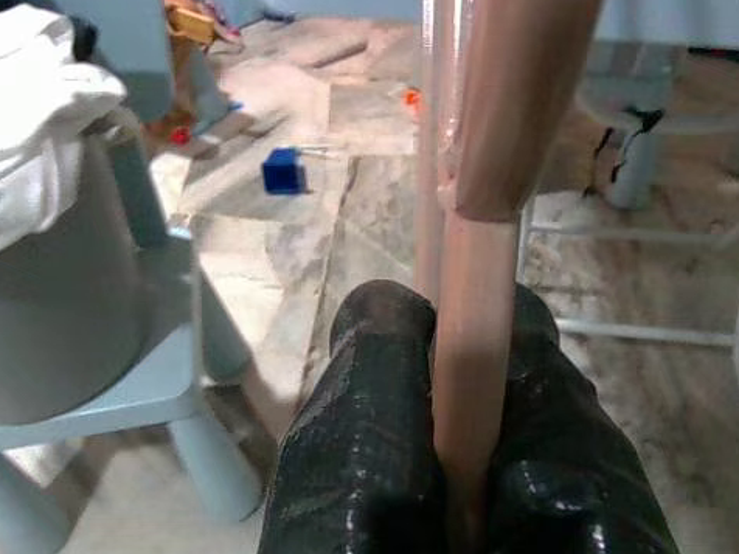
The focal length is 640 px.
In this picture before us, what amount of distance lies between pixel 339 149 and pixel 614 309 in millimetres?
692

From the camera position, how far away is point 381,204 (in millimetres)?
1288

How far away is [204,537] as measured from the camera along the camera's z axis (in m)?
0.848

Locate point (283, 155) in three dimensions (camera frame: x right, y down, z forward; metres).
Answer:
(-0.179, -0.251, 1.316)

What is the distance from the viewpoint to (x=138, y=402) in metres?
0.661

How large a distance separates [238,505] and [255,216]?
615 millimetres

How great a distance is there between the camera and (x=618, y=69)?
84.5cm

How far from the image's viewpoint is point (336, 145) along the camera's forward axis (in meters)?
1.434

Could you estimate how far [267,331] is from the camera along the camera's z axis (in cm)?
107.1

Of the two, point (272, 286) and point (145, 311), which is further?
point (272, 286)

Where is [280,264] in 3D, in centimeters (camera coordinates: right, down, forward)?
(-16.6, -2.1, 118.0)

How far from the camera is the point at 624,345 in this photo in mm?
1025

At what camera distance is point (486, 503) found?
0.061 meters

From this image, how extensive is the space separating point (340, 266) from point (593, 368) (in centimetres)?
48.1

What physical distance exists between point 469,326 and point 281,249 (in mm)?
1166

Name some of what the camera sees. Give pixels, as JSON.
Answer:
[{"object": "laundry bin", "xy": [16, 315]}]

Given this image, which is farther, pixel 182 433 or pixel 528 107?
pixel 182 433

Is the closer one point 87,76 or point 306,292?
point 87,76
